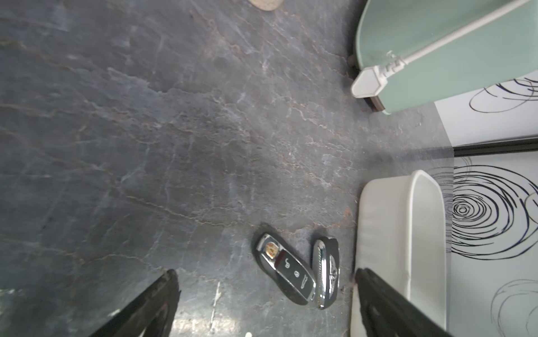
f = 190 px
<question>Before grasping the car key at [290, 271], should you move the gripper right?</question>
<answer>yes</answer>
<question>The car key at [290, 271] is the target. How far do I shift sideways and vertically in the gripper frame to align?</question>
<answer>To center the car key at [290, 271] on the tool axis, the gripper moves 20 millimeters right and 53 millimeters down.</answer>
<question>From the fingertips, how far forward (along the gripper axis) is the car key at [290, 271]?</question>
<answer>The gripper's remaining advance to be level with the car key at [290, 271] is 42 millimeters.</answer>
